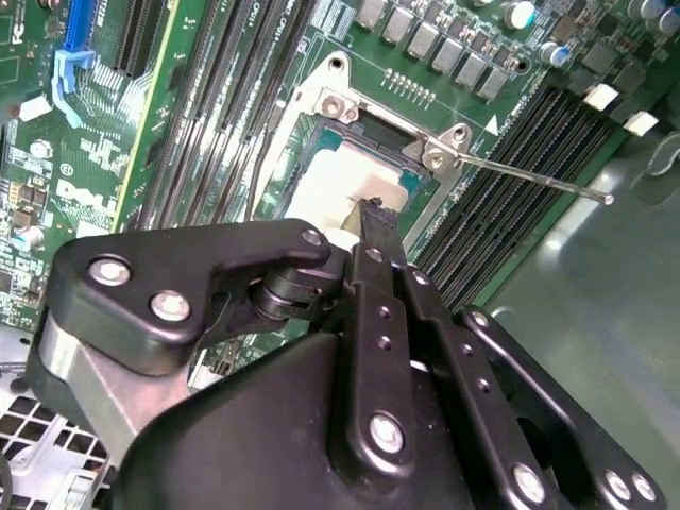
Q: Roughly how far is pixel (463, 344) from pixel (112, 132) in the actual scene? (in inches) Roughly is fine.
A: My estimate is 6 in.
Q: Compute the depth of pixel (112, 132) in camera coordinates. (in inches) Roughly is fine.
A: Around 7 in.
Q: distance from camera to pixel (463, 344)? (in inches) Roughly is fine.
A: That's 4 in.
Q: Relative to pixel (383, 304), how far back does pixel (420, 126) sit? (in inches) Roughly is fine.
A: 3 in.
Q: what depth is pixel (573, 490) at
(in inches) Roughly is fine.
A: Roughly 3 in.
